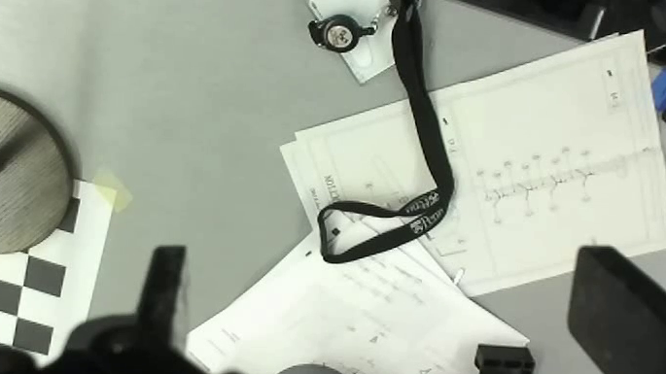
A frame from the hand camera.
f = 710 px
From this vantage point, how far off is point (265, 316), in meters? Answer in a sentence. Along the camera's viewing axis, point (265, 316) is 0.711 meters out.
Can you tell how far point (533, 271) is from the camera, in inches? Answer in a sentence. Point (533, 271) sits 26.9 inches from the camera.
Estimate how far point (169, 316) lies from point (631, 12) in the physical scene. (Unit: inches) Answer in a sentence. The estimated distance from point (169, 316) to point (631, 12) is 53.4 inches.
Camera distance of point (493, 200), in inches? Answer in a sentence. The distance from the camera to point (493, 200) is 25.8 inches.
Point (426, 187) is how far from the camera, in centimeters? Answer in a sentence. Looking through the camera, point (426, 187) is about 65.0 centimeters away.
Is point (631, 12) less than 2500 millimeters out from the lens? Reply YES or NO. YES
